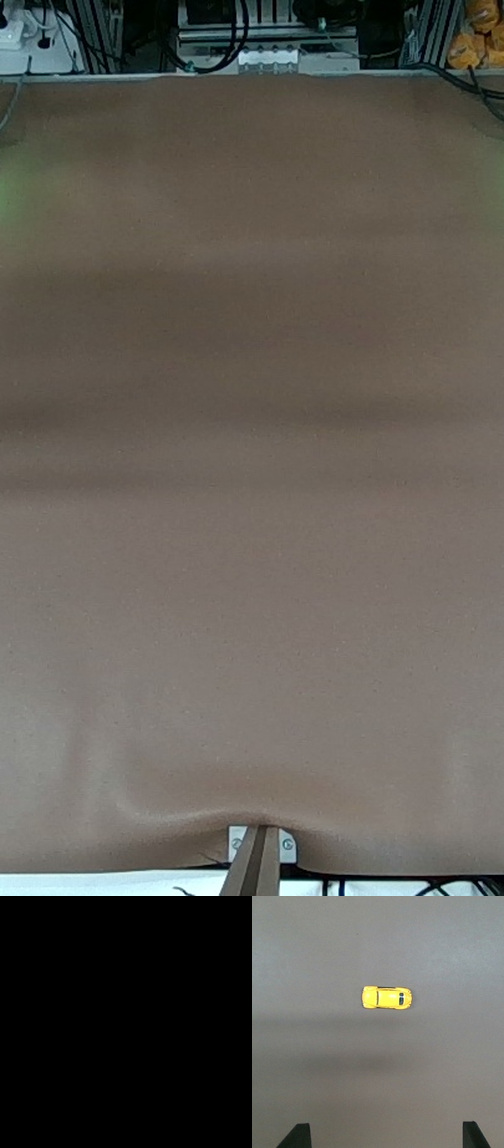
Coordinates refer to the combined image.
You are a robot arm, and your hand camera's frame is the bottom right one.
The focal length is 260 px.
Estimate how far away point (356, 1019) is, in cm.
58.1
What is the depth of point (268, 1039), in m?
0.601
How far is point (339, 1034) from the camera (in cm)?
58.9
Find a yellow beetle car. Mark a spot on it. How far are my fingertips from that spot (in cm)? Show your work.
Where the fingertips would meet: at (387, 1126), depth ≈ 16.4 cm
Yellow beetle car: at (387, 998), depth ≈ 53.2 cm
Ahead = object depth - fingertip depth = 53.2 - 16.4 = 36.8 cm
Right of the fingertips ≈ -2.5 cm
Down from the fingertips ≈ -12.8 cm
Straight-line distance = √(ahead² + right² + down²) = √(36.8² + (-2.5)² + (-12.8)²) = 39.0 cm
